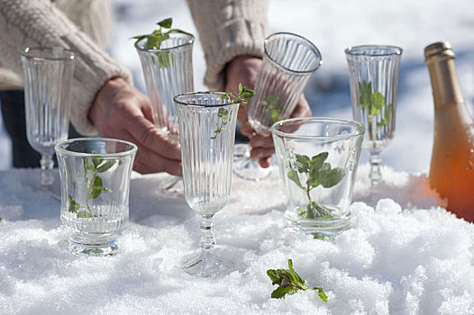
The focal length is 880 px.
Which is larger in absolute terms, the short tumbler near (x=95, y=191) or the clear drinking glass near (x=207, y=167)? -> The clear drinking glass
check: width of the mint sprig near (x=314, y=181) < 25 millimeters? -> No
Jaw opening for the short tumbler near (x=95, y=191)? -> 66 millimeters
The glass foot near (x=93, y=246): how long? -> 48 millimeters
